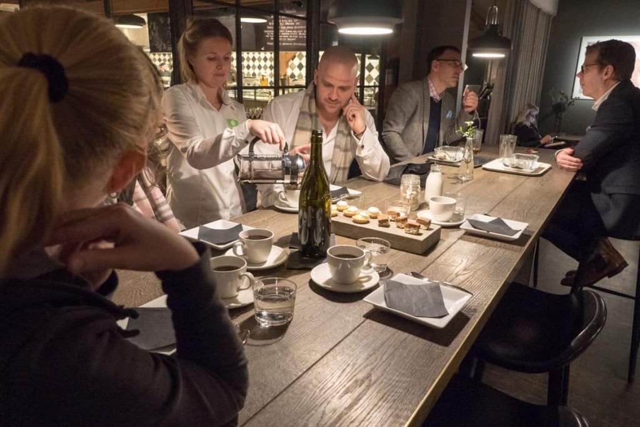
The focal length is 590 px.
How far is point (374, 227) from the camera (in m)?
1.503
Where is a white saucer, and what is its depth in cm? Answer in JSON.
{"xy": [340, 287], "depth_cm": 122.1}
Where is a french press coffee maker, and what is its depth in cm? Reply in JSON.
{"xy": [270, 167], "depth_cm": 146.4}
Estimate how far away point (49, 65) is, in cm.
70.4
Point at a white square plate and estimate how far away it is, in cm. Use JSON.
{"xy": [447, 296], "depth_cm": 118.4}
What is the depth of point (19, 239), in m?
0.709
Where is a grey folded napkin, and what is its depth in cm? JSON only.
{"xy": [415, 298], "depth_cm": 115.9}
